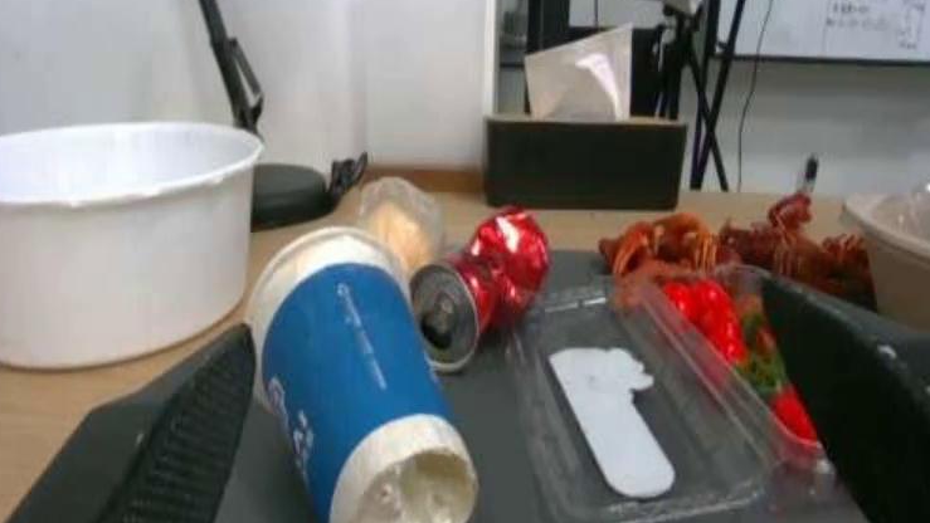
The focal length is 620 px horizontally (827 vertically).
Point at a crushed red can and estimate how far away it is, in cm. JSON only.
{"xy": [481, 289], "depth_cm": 37.8}
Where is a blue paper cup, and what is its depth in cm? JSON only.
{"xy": [347, 380], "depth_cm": 24.9}
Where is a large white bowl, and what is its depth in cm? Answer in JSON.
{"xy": [91, 245], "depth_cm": 36.4}
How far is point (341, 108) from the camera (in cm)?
83.3
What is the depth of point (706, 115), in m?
2.001
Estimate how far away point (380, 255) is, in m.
0.316
